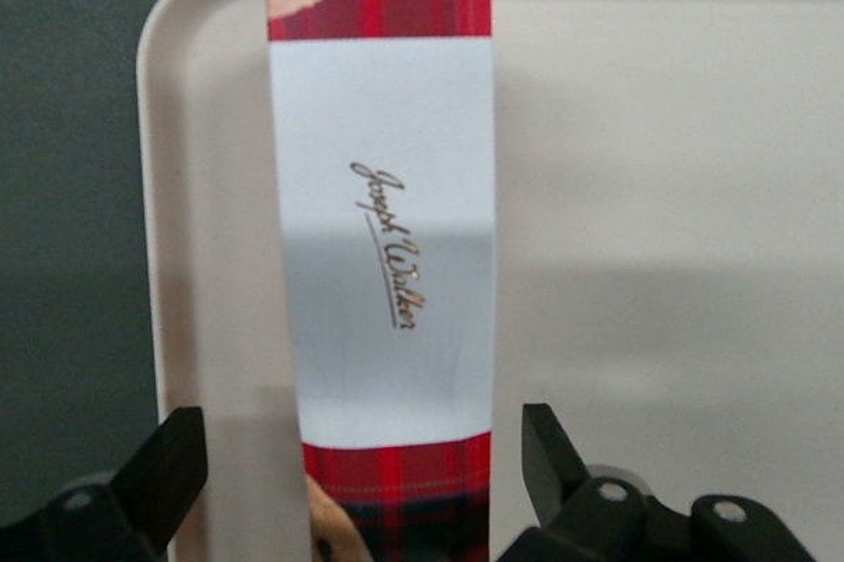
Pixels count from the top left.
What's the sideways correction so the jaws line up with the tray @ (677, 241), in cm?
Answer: right 10.7
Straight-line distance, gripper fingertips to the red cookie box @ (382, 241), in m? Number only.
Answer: 0.084
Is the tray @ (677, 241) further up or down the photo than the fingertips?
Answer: up
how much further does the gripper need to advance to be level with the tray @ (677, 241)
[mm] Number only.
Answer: 29
